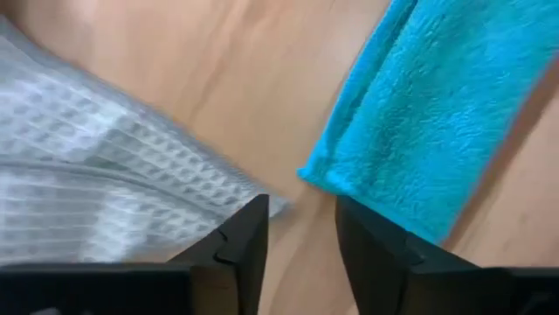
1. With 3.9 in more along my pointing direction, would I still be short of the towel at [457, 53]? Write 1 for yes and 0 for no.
0
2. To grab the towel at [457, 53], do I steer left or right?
right
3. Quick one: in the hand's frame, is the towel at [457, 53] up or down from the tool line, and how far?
2.3 in up
